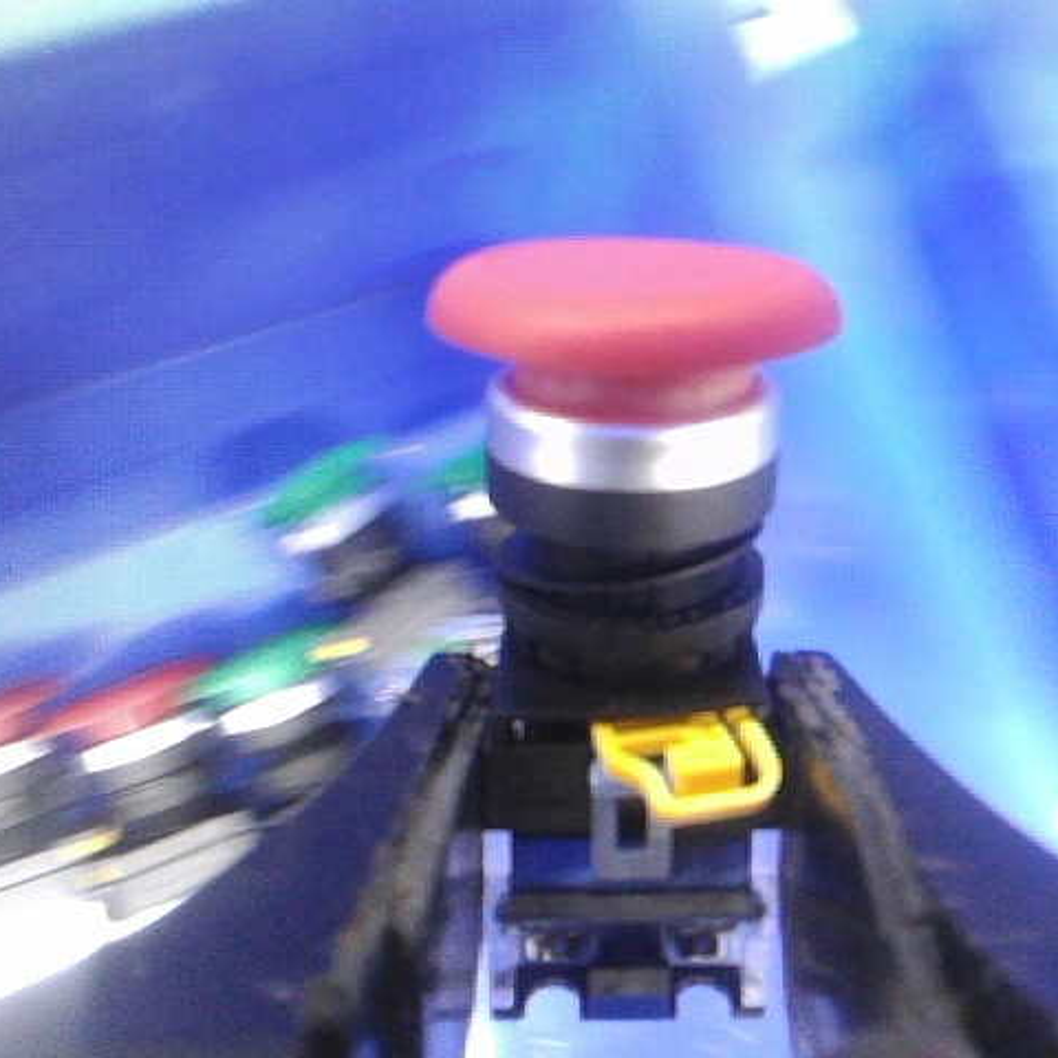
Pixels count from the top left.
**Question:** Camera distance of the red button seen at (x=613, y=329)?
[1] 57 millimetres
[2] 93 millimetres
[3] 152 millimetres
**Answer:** 2

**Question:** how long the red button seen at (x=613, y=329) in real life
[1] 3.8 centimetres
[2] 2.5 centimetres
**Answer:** 1

